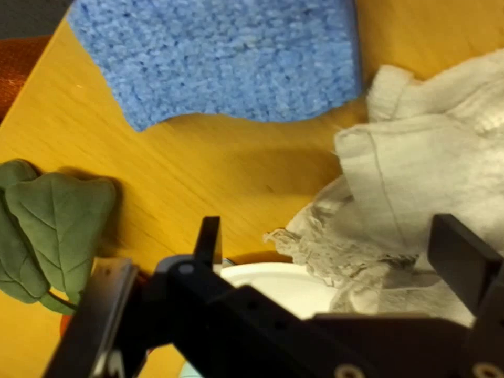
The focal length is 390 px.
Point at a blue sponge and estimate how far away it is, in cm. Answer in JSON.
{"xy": [233, 57], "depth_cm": 16.0}
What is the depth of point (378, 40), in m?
0.164
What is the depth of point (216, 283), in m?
0.103
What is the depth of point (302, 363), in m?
0.071
